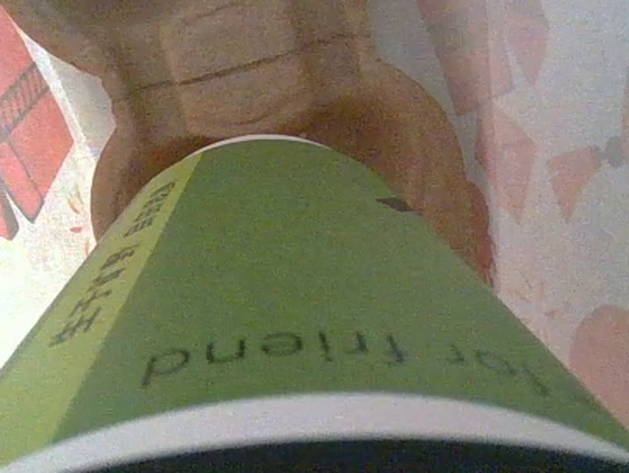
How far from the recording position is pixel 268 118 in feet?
0.57

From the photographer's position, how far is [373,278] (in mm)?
71

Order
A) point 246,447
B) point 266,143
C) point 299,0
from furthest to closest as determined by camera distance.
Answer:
point 299,0, point 266,143, point 246,447

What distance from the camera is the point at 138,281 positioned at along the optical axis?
0.07m

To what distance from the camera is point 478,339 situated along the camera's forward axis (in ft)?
0.21

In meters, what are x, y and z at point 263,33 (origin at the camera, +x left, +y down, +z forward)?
(0.014, -0.054, 0.165)

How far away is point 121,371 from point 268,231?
3.1 cm

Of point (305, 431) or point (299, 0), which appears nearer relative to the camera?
point (305, 431)

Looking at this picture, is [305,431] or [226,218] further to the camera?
[226,218]

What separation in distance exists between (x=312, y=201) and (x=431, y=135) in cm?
9.7

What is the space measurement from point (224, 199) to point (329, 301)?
0.03 meters

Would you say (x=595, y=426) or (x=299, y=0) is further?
(x=299, y=0)

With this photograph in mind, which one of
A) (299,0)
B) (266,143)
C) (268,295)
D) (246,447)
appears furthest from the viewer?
(299,0)

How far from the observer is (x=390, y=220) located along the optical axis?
89 millimetres

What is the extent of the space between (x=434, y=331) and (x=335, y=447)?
0.069ft

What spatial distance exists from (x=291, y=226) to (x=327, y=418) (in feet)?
0.12

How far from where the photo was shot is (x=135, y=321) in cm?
6.3

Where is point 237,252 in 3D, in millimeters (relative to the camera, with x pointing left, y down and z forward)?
(9, 2, 74)

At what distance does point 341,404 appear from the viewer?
0.162ft

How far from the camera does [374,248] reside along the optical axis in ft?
0.26

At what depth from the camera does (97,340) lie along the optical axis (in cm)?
6.1

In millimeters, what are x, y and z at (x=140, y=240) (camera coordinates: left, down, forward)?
(24, 1, 83)

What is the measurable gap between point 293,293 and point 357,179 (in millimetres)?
41
